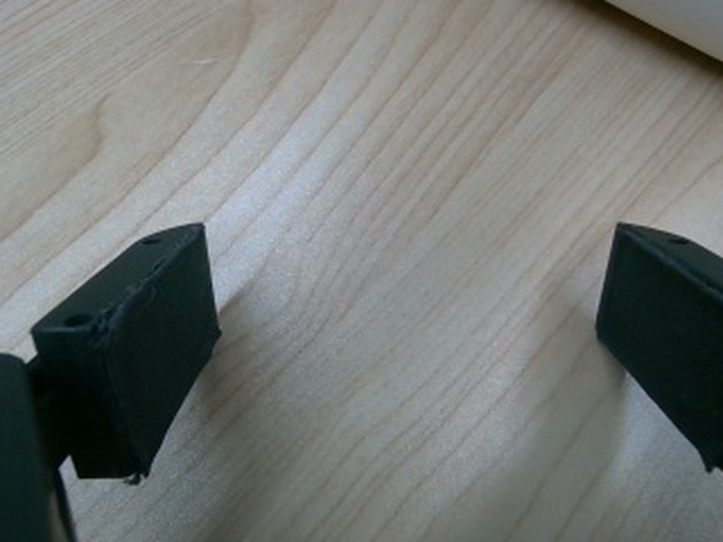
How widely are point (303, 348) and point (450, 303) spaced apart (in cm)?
4.2

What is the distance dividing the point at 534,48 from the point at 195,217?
0.12 metres

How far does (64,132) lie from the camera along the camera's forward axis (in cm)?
15.0

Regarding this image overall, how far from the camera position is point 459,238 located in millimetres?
141

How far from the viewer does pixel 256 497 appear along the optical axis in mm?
118

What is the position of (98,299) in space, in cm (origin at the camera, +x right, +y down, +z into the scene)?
(-3.9, 0.4, 7.4)

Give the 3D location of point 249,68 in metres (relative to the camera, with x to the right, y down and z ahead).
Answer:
(-0.036, -0.065, 0.159)

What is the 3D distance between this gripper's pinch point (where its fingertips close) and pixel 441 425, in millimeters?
48

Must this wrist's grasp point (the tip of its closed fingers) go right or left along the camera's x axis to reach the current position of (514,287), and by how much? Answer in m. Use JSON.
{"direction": "right", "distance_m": 0.034}

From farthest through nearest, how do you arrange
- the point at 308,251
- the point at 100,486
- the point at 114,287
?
1. the point at 308,251
2. the point at 100,486
3. the point at 114,287

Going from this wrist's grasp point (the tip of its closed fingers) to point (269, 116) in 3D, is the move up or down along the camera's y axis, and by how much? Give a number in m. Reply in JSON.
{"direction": "up", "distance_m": 0.043}

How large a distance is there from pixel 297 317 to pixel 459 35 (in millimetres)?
110

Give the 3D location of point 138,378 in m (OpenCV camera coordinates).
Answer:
(-0.034, 0.016, 0.076)

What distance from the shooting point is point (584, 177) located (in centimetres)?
14.8

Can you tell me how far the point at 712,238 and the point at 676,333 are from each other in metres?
0.08

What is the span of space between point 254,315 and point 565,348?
0.277 feet

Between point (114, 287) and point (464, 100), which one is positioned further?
point (464, 100)

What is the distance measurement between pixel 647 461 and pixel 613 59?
0.420ft

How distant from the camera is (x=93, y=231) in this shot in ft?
0.46

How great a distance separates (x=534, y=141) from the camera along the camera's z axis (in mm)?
152

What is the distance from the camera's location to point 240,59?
0.524ft

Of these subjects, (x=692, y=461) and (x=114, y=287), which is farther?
(x=692, y=461)

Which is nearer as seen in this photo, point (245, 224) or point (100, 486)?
point (100, 486)

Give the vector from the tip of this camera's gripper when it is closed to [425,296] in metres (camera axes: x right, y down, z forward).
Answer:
(0.010, 0.012, 0.027)

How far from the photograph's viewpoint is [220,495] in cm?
11.9

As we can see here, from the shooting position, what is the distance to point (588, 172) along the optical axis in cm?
14.8

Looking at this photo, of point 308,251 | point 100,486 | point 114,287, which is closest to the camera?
point 114,287
